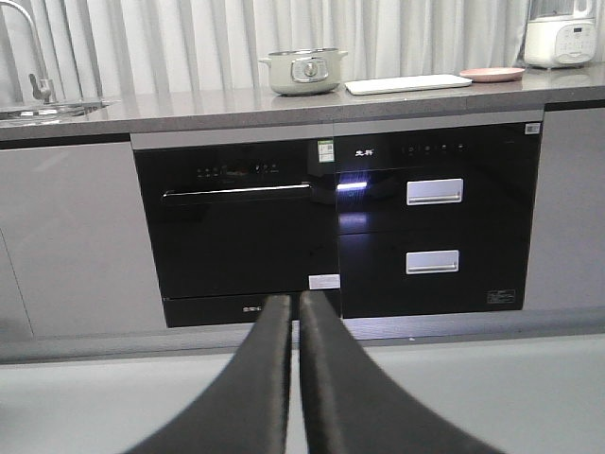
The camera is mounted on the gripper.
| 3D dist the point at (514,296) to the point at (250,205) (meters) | 0.9 |
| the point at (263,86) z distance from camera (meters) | 1.9 |
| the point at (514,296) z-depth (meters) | 1.5 |
